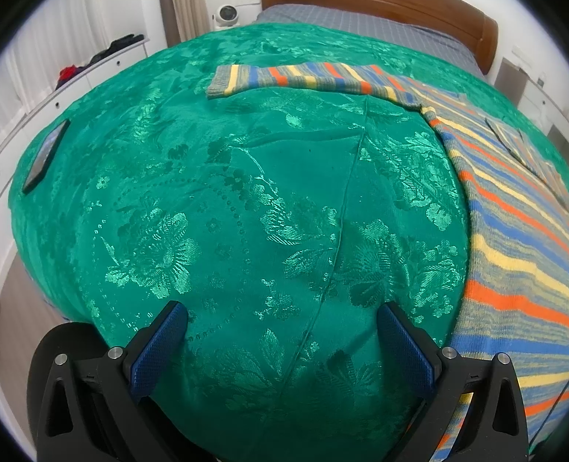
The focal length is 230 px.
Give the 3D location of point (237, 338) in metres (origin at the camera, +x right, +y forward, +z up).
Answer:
(-0.019, 0.084, -0.044)

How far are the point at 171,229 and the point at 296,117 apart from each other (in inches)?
4.81

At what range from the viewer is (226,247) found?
0.102 meters

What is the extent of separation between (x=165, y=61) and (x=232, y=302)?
0.521 m

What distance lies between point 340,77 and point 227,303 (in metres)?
0.261

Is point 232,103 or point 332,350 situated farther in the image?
point 232,103

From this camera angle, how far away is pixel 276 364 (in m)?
0.079

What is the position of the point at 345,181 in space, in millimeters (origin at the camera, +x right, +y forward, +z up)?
(34, 122, 28)

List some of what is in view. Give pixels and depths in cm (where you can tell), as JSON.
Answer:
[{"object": "dark phone", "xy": [45, 156]}, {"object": "green bedspread", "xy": [247, 215], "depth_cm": 11.0}, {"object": "small white fan", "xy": [227, 13]}, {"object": "striped knit sweater", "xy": [520, 230]}]

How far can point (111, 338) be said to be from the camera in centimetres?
8.2

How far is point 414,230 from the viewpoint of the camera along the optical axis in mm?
106

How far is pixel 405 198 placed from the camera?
0.117m

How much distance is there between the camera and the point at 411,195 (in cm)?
11.8

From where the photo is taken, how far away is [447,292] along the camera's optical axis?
89mm

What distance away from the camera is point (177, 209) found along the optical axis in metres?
0.113

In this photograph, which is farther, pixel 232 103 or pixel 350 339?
pixel 232 103

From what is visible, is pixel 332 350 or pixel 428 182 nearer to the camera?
pixel 332 350
